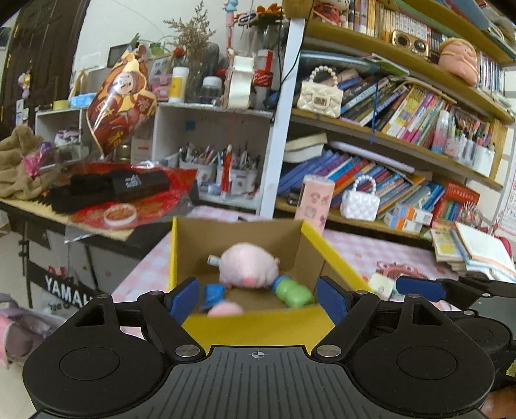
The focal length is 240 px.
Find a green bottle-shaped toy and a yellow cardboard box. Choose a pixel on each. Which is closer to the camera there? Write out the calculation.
Green bottle-shaped toy: at (293, 292), depth ≈ 37.4 cm
Yellow cardboard box: at (254, 329), depth ≈ 21.9 cm
Comparison: 21.9 < 37.4
Closer: yellow cardboard box
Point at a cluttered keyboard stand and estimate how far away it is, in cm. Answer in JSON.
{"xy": [96, 206], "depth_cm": 52.2}
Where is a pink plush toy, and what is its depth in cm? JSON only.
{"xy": [246, 266], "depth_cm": 36.1}
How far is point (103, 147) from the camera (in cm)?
60.4
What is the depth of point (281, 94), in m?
0.583
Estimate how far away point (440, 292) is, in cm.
15.7
